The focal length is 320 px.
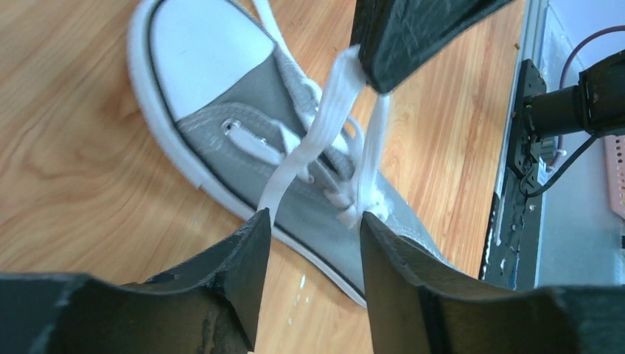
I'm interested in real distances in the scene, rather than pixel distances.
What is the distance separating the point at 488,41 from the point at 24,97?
491 millimetres

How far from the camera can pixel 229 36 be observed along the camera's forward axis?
168 mm

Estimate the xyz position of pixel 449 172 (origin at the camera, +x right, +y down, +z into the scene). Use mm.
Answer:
(140, -8, 339)

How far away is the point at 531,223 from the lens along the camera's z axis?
0.435m

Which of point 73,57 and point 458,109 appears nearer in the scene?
point 73,57

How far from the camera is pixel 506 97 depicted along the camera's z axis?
44.5 centimetres

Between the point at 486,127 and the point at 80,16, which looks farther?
the point at 486,127

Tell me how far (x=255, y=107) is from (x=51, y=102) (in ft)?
0.317

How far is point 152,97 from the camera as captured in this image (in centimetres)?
15.6

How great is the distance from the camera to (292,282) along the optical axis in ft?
0.706

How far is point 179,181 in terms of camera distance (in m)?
0.181

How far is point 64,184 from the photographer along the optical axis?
0.151m

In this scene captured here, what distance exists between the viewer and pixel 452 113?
0.358 m

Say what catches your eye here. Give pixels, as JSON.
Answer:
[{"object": "laces", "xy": [324, 140]}]

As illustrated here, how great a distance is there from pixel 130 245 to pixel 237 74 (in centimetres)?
10.5

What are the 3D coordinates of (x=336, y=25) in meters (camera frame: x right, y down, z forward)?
(0.015, -0.131, 0.268)

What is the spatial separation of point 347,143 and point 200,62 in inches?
3.47

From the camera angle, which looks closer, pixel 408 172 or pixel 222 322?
pixel 222 322
